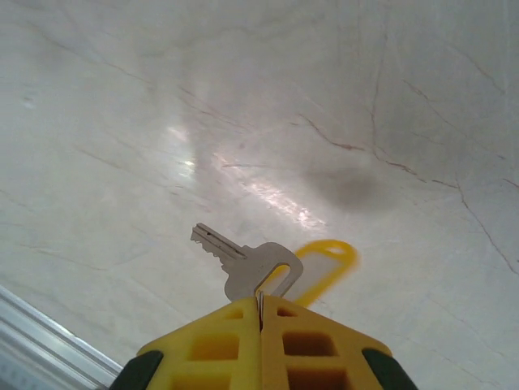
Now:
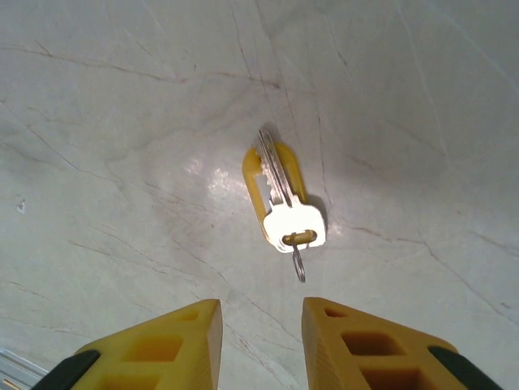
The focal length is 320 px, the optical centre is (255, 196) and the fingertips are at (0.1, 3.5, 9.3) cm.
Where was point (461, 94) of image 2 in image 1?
out of view
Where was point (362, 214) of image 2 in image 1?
[403, 149]
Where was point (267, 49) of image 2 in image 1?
out of view
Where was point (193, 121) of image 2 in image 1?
[250, 21]
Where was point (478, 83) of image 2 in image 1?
out of view
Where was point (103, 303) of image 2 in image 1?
[98, 223]
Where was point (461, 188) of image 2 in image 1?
[510, 133]
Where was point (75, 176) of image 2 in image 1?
[100, 70]
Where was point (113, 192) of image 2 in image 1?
[140, 93]
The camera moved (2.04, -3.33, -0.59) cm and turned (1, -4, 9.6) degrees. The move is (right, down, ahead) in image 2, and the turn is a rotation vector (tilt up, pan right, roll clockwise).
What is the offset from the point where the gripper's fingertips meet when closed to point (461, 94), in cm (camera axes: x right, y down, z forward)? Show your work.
Match in image 1: out of view, so can't triangulate
Estimated depth ≈ 9.9 cm
Right of the camera = (x - centre x) × depth / focal length = (461 - 255) × 9.9 / 320 = 6.4 cm
Down from the camera = (y - centre y) × depth / focal length = (94 - 196) × 9.9 / 320 = -3.2 cm
Offset = (right, down, depth) - fingertips = (6.4, -3.2, 9.9) - (0.1, 3.5, 9.3) = (6.3, -6.7, 0.6) cm
Between the fingers? no
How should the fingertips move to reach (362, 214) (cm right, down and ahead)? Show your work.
Match in image 1: (403, 149)
Lens distortion: small
Corrected for the turn = (403, 149) rotated by (-1, 4, -9.6) degrees = (421, 126)
Disparity in y = 126 - 214 = -88 px
Pixels from centre = 126 - 196 = -70 px
Depth = (focal length × move down - pixels from centre × move ahead) / disparity = (320 × (-3.33) - (-70) × (-0.59)) / (-88) = (-1065.6 - 41.3) / (-88) = -1106.9 / (-88) = 12.6 cm
Right of the camera = (x - centre x) × depth / focal length = (362 - 255) × 12.6 / 320 = 4.2 cm
Down from the camera = (y - centre y) × depth / focal length = (214 - 196) × 12.6 / 320 = 0.7 cm
Offset = (right, down, depth) - fingertips = (4.2, 0.7, 12.6) - (0.1, 3.5, 9.3) = (4.1, -2.8, 3.3) cm
Between the fingers? no
